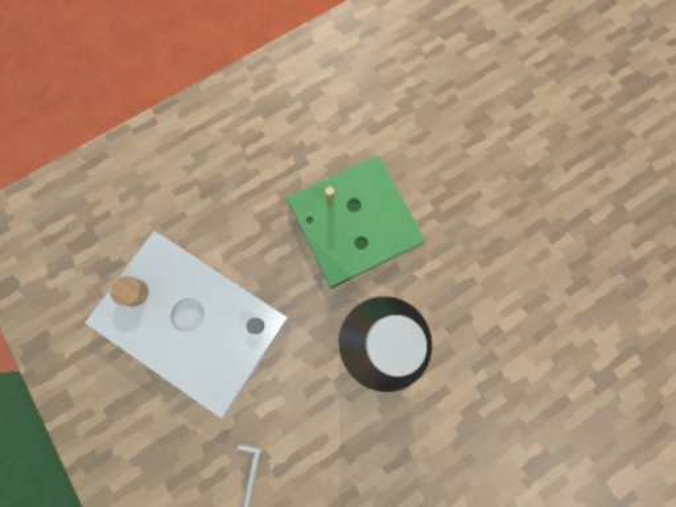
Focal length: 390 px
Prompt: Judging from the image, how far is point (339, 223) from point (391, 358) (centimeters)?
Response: 18 cm

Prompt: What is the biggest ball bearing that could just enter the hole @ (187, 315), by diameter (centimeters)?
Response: 3 cm

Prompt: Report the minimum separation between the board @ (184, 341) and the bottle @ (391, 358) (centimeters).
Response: 5 cm

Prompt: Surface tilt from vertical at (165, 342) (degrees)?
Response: 90°

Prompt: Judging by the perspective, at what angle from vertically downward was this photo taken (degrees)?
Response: 12°

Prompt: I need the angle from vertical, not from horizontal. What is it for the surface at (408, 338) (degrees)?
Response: 90°

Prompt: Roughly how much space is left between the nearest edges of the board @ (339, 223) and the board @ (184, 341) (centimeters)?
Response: 5 cm

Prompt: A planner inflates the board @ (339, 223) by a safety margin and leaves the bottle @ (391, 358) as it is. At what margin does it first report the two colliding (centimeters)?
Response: 3 cm

